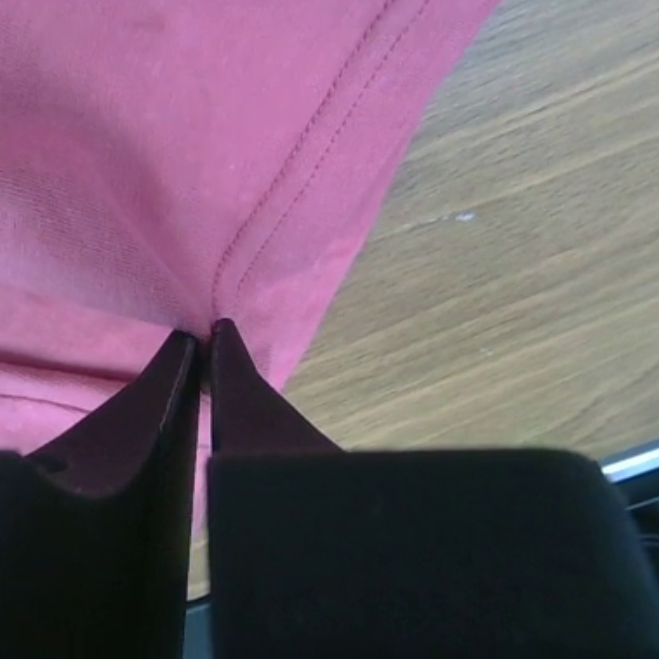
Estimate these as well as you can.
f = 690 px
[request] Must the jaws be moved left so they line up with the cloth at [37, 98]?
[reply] yes
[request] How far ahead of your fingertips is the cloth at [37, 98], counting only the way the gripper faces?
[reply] roughly 2.8 centimeters
